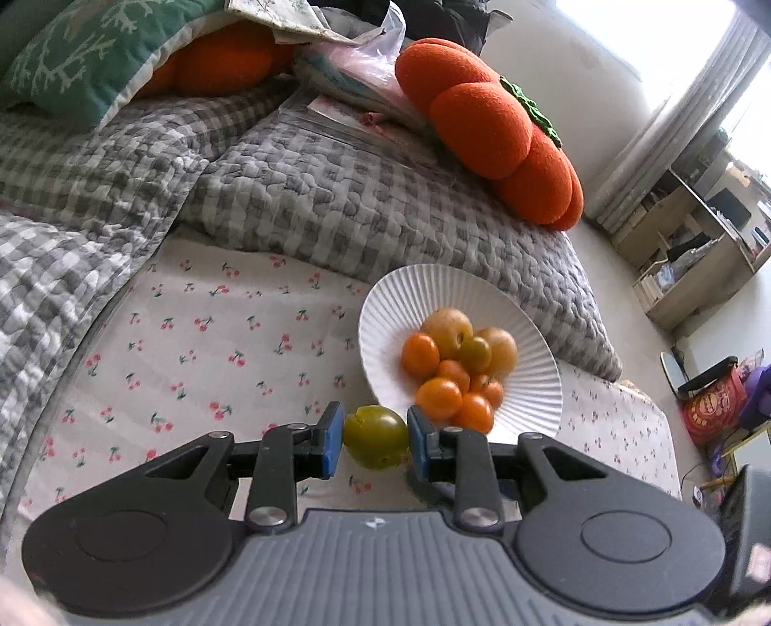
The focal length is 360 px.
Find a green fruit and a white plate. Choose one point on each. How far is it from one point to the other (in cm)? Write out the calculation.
Green fruit: at (375, 443), depth: about 13.5 cm
White plate: at (386, 308), depth: about 30.9 cm
Difference in the image plane: about 6.3 cm
Depth difference = 30.9 - 13.5 = 17.4 cm
Total distance = sqrt(difference in the image plane^2 + depth difference^2) = sqrt(6.3^2 + 17.4^2) = 18.5 cm
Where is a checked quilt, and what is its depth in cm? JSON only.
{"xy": [313, 202], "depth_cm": 32.2}
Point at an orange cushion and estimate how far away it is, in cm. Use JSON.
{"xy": [497, 130], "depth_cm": 34.8}
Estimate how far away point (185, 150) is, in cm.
28.7
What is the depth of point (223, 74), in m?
0.352
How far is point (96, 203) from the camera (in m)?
0.242
